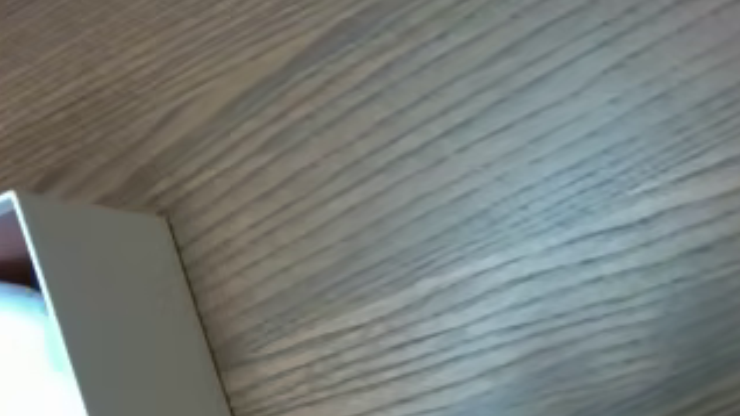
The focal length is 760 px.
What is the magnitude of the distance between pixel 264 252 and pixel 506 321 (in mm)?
113

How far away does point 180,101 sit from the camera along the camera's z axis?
366 mm

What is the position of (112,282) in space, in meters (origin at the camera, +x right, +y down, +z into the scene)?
(-0.098, 0.029, 0.301)

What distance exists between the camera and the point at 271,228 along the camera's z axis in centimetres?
34.4

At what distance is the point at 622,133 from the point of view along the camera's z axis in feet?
0.986

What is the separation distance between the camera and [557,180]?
1.005 feet

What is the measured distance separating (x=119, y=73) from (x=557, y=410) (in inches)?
10.05

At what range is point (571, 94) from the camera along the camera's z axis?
1.013 ft

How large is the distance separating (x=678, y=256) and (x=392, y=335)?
0.122 meters

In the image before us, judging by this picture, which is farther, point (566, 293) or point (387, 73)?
point (387, 73)

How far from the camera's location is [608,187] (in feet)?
0.983

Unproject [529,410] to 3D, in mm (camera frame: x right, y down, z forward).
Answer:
(65, 83, 298)

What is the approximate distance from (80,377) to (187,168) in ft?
0.416

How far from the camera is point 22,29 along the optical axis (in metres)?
0.399

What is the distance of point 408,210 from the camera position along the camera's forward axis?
32.5cm

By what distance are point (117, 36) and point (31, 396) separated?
0.175 m

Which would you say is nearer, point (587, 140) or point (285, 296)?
point (587, 140)

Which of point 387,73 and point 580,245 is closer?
point 580,245

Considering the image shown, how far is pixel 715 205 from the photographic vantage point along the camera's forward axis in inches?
11.24

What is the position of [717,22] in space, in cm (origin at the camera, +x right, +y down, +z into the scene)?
(13.8, -7.4, 29.4)

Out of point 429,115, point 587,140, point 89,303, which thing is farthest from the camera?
point 429,115

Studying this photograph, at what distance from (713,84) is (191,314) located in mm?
242

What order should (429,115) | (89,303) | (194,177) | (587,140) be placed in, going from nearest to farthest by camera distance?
(89,303) → (587,140) → (429,115) → (194,177)
